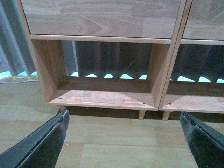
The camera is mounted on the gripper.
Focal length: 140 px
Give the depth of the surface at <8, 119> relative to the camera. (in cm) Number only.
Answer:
77.7
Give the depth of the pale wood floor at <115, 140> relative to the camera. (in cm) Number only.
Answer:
69.1
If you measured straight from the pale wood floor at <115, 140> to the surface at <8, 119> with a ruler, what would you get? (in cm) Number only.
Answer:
61.2
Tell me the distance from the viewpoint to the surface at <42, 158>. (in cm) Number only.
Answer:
7.2
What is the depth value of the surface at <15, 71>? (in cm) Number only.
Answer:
105.8
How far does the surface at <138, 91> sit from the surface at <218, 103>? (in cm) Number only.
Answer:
43.0
